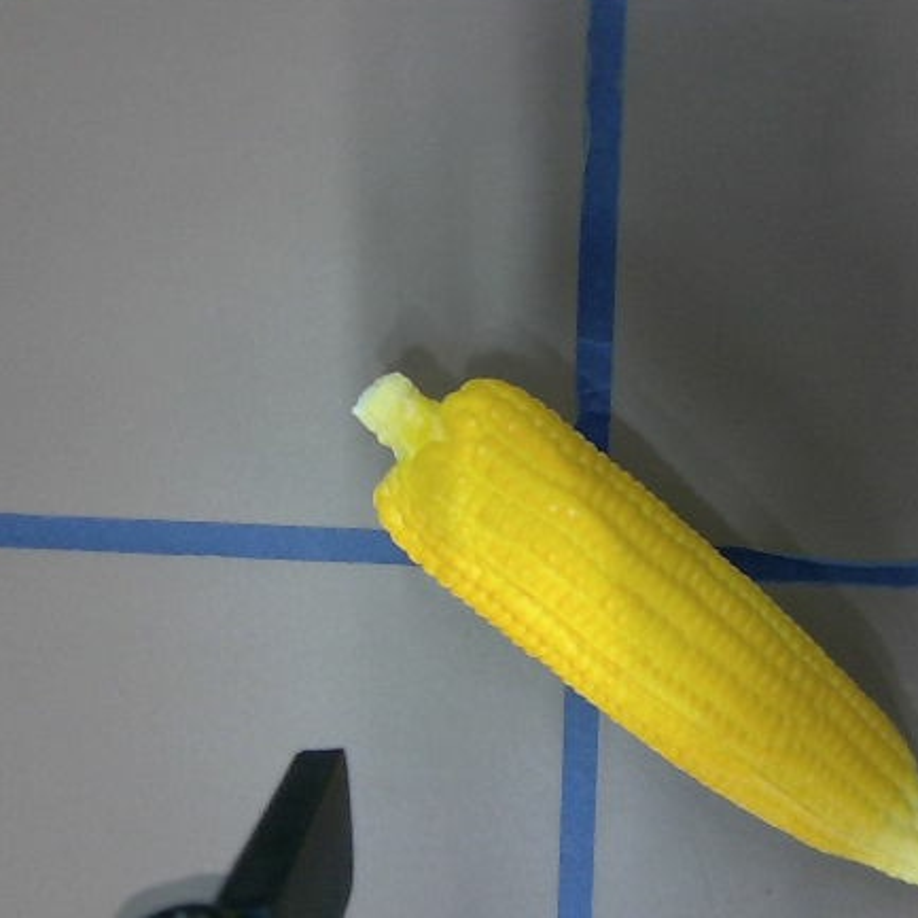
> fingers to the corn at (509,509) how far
78 mm
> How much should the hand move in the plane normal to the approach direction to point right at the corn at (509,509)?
left 26 mm; up 28 mm
